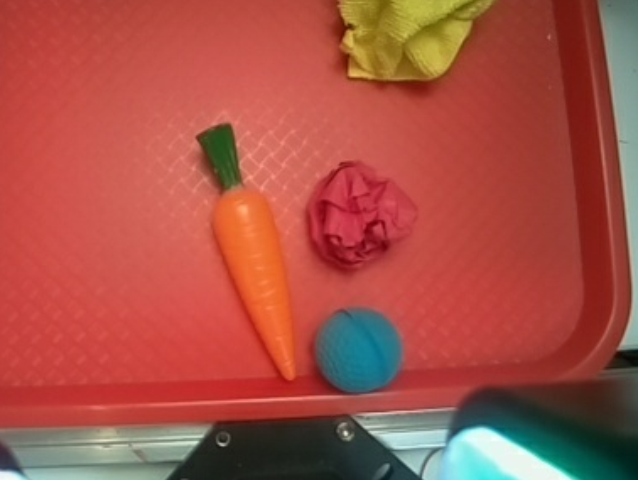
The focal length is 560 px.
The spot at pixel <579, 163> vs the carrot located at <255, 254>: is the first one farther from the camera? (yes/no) yes
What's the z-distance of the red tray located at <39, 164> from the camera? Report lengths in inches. about 10.6 inches
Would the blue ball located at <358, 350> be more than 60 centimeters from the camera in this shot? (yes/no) no
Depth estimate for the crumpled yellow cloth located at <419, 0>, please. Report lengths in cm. about 26.3 centimeters
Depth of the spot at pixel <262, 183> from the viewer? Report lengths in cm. about 28.8 centimeters
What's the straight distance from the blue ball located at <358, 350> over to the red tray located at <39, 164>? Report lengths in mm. about 184 millimeters
